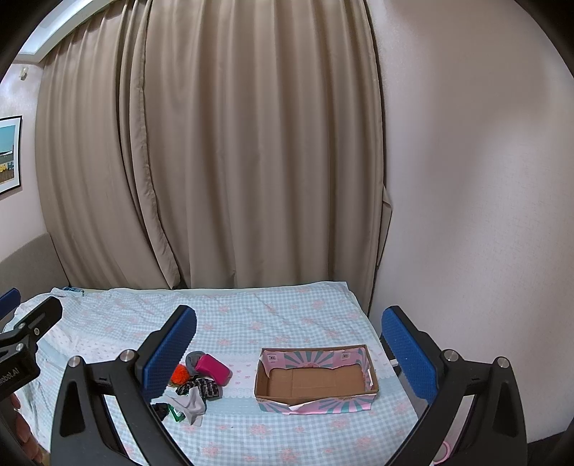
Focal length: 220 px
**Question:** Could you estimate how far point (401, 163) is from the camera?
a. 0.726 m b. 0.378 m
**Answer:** a

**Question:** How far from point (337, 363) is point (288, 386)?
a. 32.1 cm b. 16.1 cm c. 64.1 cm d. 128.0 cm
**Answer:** b

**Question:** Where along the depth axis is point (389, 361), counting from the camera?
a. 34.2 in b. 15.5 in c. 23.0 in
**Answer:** c

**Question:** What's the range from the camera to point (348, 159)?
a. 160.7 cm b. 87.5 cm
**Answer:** b

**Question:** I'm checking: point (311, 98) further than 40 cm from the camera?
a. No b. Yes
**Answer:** b

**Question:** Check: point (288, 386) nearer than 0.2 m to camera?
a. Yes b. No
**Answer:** b

